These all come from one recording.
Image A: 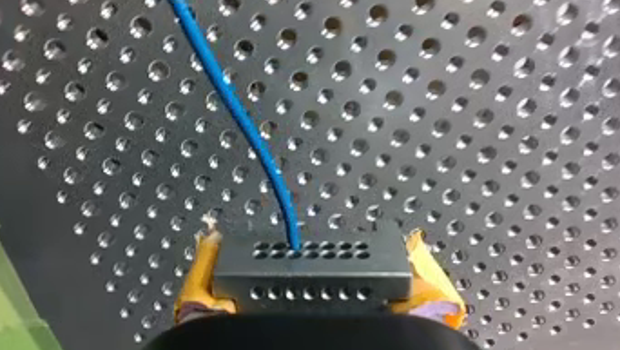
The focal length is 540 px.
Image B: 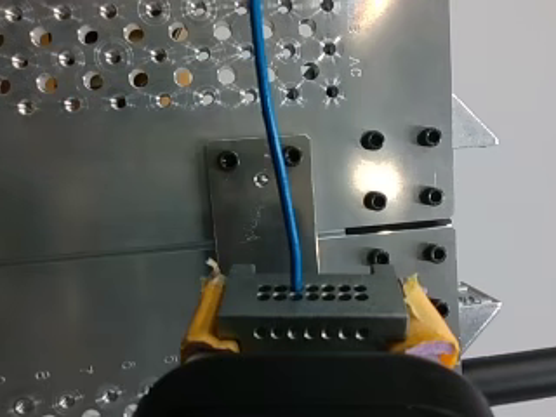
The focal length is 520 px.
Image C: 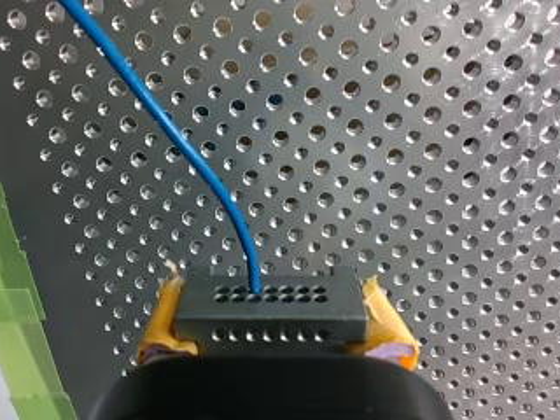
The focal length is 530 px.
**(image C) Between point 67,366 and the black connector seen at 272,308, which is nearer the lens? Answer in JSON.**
{"answer": "black connector seen at 272,308"}

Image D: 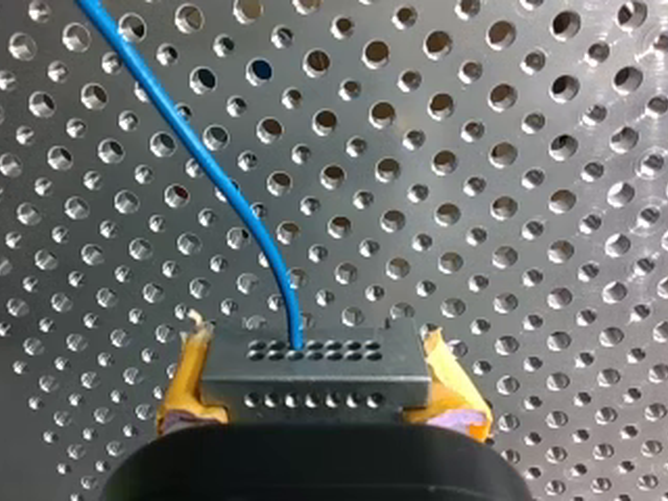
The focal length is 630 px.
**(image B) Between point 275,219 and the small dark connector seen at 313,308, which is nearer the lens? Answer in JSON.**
{"answer": "small dark connector seen at 313,308"}

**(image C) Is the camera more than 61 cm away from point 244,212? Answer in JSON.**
{"answer": false}

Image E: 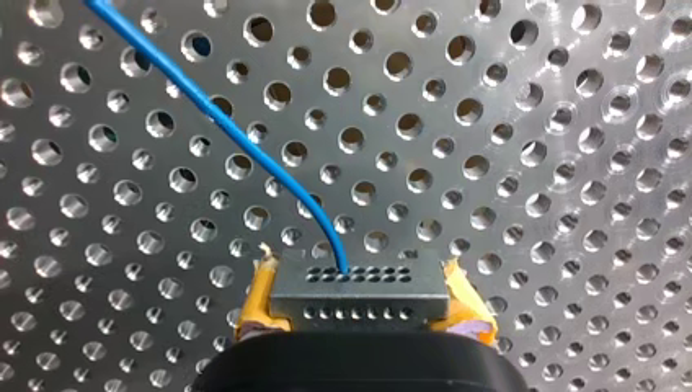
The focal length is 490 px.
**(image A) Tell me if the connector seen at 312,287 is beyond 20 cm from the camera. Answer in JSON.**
{"answer": false}

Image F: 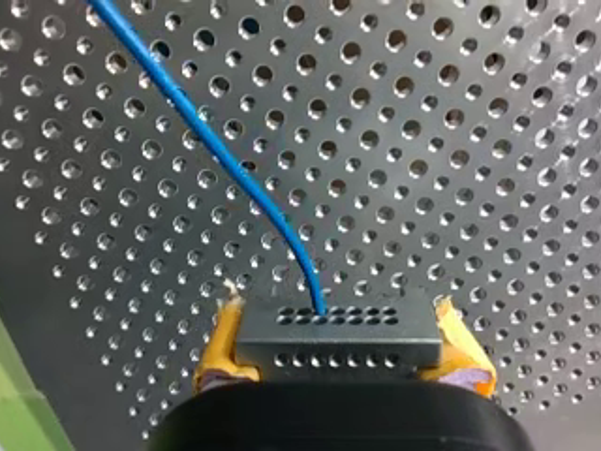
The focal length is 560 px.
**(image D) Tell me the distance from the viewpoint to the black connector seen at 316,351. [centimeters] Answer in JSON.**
{"answer_cm": 11.6}

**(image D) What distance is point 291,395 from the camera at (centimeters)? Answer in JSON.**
{"answer_cm": 11.0}

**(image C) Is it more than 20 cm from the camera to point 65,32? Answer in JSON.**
{"answer": true}

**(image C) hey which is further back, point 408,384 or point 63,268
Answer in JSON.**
{"answer": "point 63,268"}

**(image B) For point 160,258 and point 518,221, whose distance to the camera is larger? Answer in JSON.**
{"answer": "point 518,221"}

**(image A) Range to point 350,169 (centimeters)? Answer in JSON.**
{"answer_cm": 27.4}

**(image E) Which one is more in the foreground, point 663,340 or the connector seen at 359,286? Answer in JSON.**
{"answer": "connector seen at 359,286"}

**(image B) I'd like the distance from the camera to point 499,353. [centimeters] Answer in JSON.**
{"answer_cm": 32.7}

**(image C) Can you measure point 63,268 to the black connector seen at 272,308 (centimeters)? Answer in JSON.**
{"answer_cm": 24.8}

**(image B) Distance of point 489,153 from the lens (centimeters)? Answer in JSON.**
{"answer_cm": 30.6}

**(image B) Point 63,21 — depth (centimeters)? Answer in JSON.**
{"answer_cm": 24.1}

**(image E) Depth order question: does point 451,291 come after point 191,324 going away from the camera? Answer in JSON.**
{"answer": false}

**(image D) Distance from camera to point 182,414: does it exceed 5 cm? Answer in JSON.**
{"answer": true}

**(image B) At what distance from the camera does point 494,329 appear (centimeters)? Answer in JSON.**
{"answer_cm": 32.4}

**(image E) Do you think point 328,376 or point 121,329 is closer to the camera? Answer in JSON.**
{"answer": "point 328,376"}

